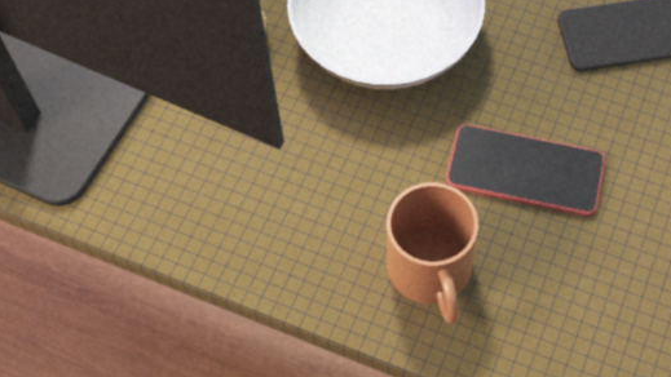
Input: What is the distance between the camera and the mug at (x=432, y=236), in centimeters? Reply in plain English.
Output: The range from the camera to the mug at (x=432, y=236) is 105.9 centimeters.
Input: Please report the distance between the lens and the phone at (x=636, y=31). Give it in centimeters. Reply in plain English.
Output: The estimated depth of the phone at (x=636, y=31) from the camera is 114.8 centimeters.
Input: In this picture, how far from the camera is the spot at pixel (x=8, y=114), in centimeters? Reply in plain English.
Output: The spot at pixel (x=8, y=114) lies at roughly 110.3 centimeters from the camera.
